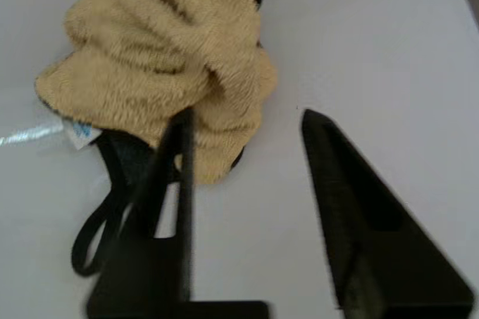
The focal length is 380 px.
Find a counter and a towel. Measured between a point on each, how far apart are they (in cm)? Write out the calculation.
Counter: at (375, 39), depth: about 25.4 cm
Towel: at (167, 54), depth: about 16.9 cm
Difference in the image plane: about 13.1 cm
Depth difference = 25.4 - 16.9 = 8.5 cm
Distance = sqrt(difference in the image plane^2 + depth difference^2) = sqrt(13.1^2 + 8.5^2) = 15.6 cm
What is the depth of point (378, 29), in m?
0.255
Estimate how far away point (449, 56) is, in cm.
25.4
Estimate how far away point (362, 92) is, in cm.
24.8
